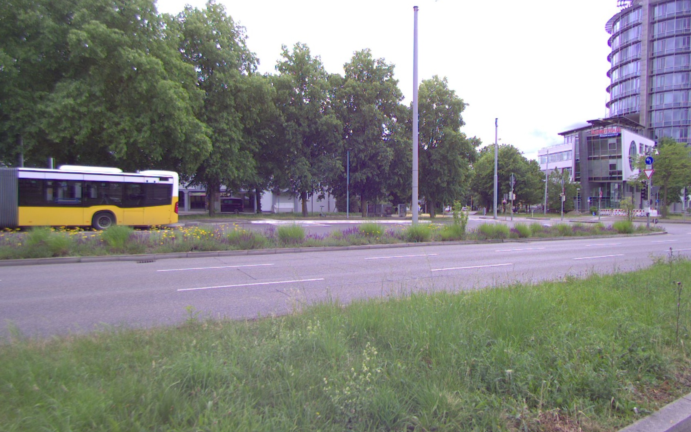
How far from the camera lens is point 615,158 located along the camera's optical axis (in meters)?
70.3

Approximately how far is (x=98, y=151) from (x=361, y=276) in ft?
74.5

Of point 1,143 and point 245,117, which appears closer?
point 1,143

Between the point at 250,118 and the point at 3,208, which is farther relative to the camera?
the point at 250,118

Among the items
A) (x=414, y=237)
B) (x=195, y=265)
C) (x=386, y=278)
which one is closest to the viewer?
(x=386, y=278)

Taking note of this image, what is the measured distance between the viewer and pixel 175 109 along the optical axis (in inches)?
866

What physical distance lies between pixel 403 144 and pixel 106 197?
81.7ft

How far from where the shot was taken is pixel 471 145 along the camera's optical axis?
41116 millimetres

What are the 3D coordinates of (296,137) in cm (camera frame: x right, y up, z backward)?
(-416, 642, -3401)

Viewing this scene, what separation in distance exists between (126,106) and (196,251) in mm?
13688

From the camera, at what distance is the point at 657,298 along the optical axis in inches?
213

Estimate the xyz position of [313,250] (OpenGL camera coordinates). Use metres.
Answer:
(-1.16, -1.21, -14.71)

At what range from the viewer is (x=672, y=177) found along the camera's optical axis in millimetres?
63498

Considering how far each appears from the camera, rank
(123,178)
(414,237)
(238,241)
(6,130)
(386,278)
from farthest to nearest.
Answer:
1. (6,130)
2. (123,178)
3. (414,237)
4. (238,241)
5. (386,278)

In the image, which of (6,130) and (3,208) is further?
(6,130)

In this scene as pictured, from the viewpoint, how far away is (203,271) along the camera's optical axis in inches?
369

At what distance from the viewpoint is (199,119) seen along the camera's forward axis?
82.7 feet

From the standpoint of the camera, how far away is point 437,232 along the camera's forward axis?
61.3 ft

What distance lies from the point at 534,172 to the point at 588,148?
12.2 meters

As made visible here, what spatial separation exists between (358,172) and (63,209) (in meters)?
23.0

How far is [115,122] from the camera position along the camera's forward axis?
21684 millimetres

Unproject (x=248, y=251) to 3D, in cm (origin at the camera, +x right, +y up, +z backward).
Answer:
(-340, -120, -1414)

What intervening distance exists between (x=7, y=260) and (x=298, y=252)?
8.12m
